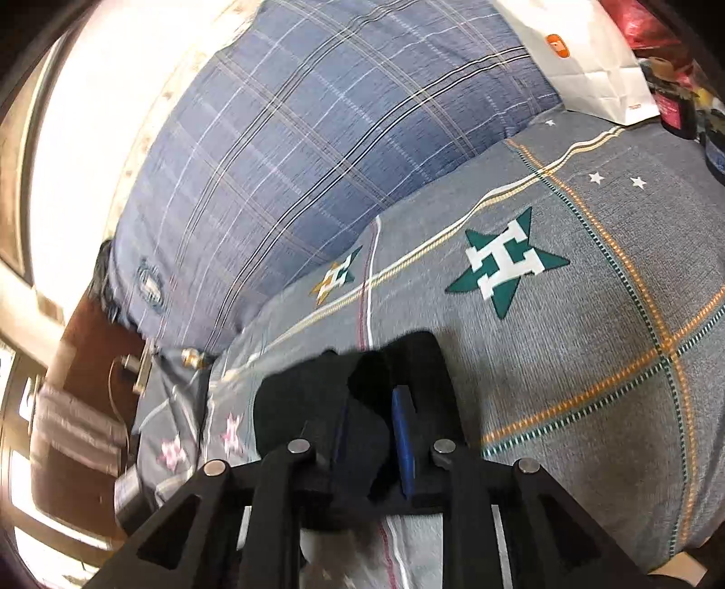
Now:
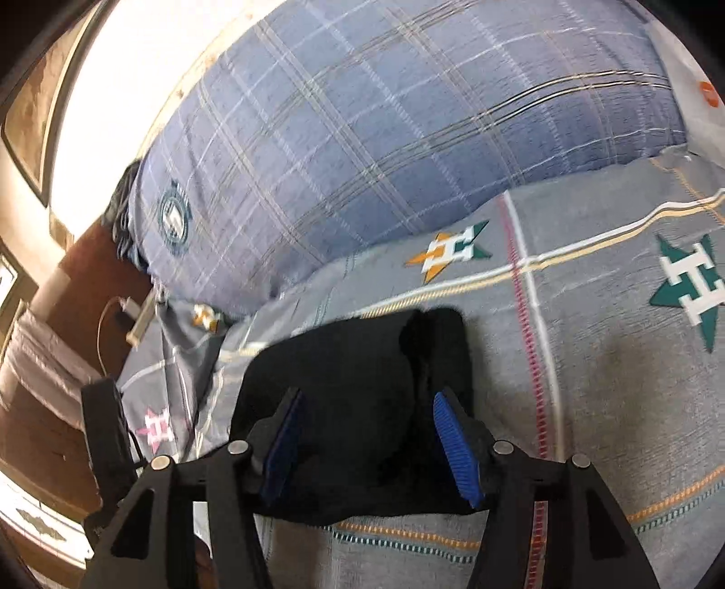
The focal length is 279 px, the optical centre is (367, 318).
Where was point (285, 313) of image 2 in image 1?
[245, 344]
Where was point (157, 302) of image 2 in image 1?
[152, 354]
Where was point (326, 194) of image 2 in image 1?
[252, 251]
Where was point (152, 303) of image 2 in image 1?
[148, 355]
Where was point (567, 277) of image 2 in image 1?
[391, 287]
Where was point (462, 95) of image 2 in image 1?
[323, 151]
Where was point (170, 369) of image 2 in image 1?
[174, 405]
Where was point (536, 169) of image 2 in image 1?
[398, 189]
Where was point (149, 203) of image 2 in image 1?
[128, 276]
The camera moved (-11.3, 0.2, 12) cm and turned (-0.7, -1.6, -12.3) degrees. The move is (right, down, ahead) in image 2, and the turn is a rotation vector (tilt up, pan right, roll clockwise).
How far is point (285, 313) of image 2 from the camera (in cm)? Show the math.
In image 1: (245, 344)
Lens distortion: too large to triangulate
Estimated depth ≈ 42.0 cm
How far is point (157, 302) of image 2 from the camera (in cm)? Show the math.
In image 1: (152, 354)
Lens distortion: too large to triangulate
Estimated depth ≈ 57.3 cm
